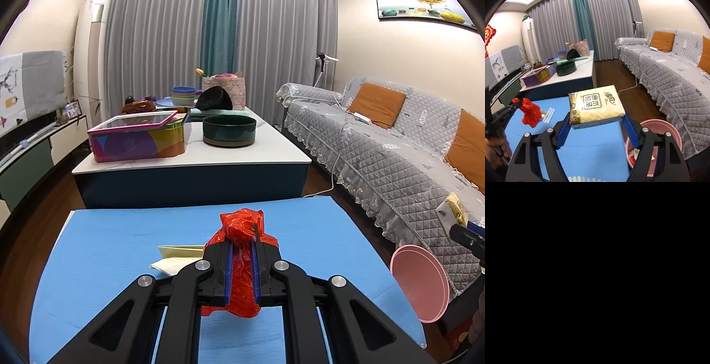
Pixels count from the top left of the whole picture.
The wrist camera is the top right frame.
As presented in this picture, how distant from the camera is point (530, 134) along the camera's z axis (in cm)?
5.8

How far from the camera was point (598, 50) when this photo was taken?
79.09 inches

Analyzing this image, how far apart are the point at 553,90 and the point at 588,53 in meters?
0.645

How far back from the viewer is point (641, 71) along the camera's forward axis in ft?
2.811

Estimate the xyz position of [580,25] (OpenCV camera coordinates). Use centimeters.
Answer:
(-41.1, -162.2, 160.5)

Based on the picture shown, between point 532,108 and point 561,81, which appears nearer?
point 532,108

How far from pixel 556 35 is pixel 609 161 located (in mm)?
2510

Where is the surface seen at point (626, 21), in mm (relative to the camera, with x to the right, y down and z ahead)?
(744, -1818, 1561)

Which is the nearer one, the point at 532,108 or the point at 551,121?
the point at 532,108

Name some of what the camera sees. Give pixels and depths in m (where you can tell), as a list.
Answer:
- bin [673, 134]
- tissue pack [595, 105]: 0.105 m
- tube pack [549, 115]: 0.366 m

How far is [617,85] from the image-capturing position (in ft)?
3.672

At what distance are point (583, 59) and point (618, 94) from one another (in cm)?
52.7

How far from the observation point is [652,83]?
26.44 inches

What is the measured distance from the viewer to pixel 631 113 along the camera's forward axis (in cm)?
70.2

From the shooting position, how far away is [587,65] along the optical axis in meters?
0.606

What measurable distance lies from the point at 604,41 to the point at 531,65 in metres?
1.868

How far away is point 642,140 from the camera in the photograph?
0.198ft

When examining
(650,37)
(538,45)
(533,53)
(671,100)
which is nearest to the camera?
(671,100)
